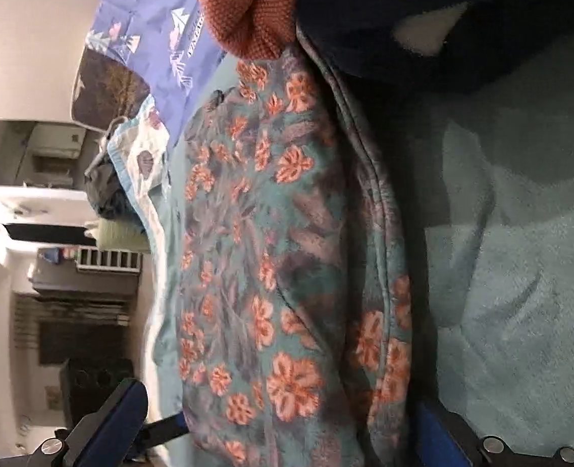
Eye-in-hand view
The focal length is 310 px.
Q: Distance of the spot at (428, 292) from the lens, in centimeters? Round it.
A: 9 centimeters
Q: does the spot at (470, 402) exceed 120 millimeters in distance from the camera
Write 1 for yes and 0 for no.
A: 0
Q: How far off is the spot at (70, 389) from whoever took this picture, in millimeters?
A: 202 millimeters
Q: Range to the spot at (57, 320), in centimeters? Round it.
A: 370 centimeters
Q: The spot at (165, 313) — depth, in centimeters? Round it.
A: 81 centimeters
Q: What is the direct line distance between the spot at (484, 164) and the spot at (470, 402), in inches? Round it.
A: 3 inches
